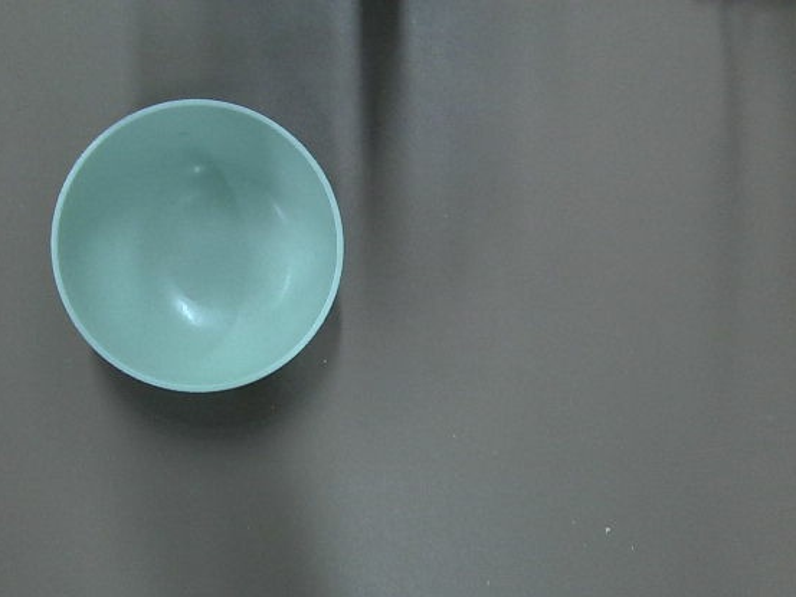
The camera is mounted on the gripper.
The estimated width of the bowl is 134 mm.
The bowl has a depth from the camera of 362 mm.
